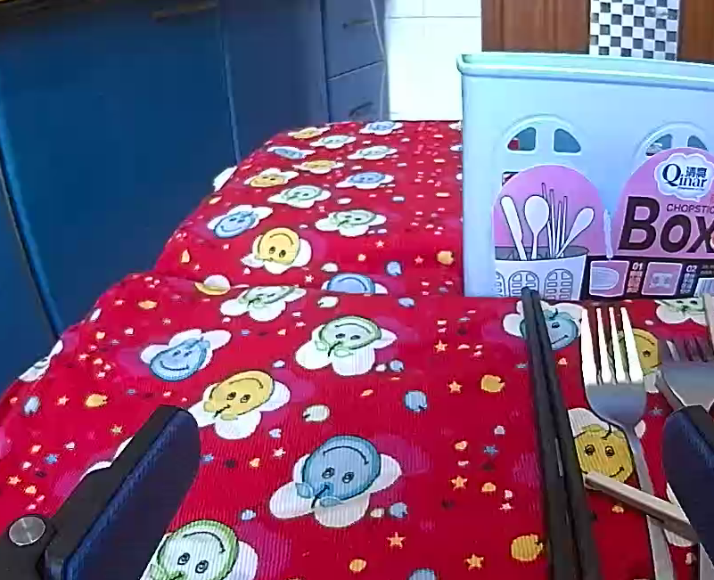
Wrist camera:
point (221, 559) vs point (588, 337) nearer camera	point (221, 559)
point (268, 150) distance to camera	48.2 cm
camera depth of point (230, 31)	87.7 cm
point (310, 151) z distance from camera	48.0 cm
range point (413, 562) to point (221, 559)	5.6 cm
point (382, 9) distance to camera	146.0 cm
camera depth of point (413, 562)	14.0 cm
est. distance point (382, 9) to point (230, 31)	75.0 cm
